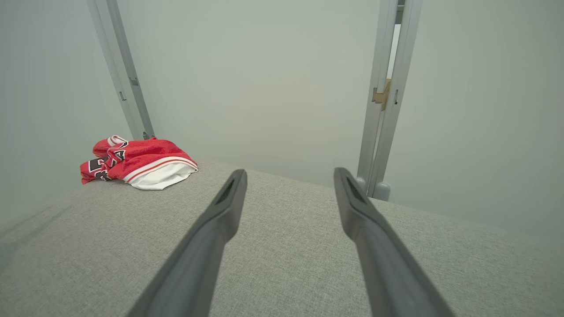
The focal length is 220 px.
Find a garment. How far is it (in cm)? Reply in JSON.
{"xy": [137, 162], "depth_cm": 41.4}
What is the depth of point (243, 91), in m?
0.720
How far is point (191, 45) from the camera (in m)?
0.740
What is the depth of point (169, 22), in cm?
74.0
